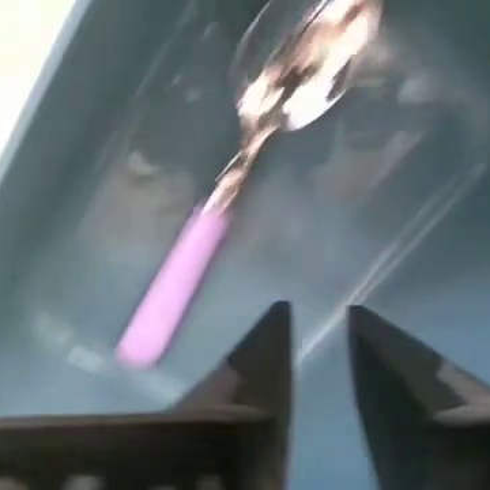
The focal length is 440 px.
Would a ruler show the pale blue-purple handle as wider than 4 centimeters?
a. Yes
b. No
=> b
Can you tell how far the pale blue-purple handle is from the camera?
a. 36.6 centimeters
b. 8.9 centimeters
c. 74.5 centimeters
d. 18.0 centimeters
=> d
